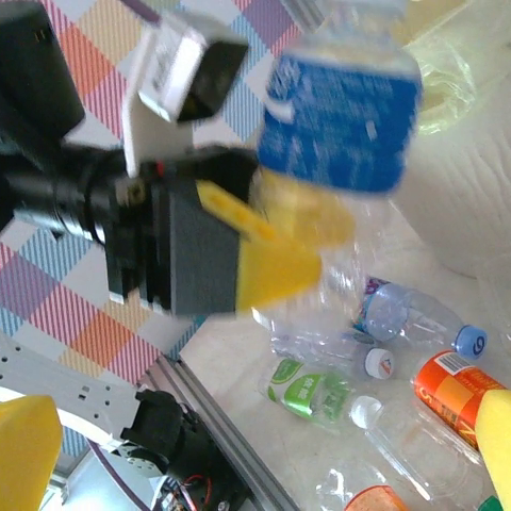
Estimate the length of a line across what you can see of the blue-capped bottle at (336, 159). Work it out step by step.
True size ≈ 6.0 cm
Edge pixels: (257, 146), (402, 171)
Size in the image = √((402 − 257)² + (171 − 146)²) = 147 px
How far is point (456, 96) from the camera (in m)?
0.301
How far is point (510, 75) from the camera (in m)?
0.298
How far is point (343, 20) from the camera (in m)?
0.161
